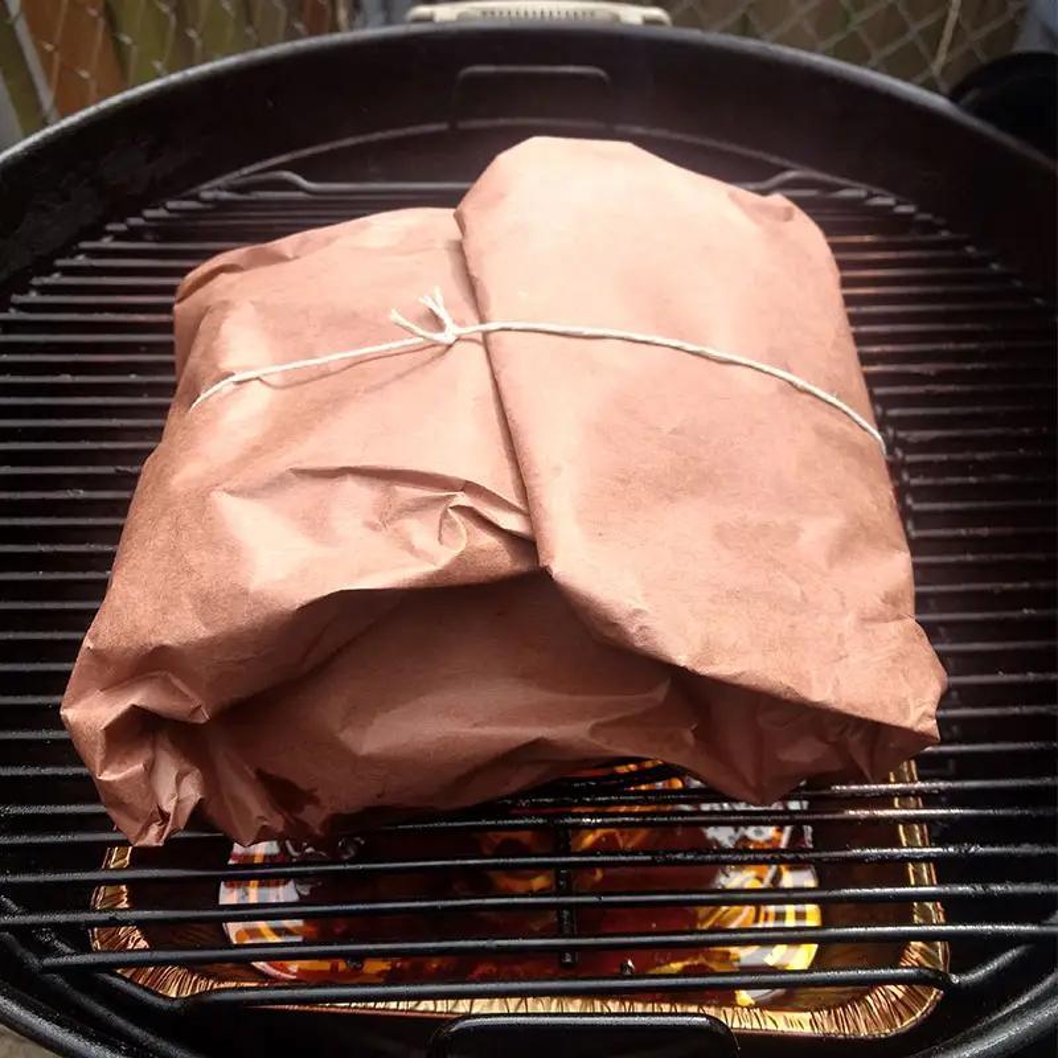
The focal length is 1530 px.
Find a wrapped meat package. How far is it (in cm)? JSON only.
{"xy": [507, 516], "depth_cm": 59.9}
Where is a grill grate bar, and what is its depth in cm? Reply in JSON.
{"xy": [566, 988], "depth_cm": 61.9}
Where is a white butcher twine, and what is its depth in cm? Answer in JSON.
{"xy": [536, 329], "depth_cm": 64.4}
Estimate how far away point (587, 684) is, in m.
0.62
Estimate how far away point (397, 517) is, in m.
0.60
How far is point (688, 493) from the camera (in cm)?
62.4
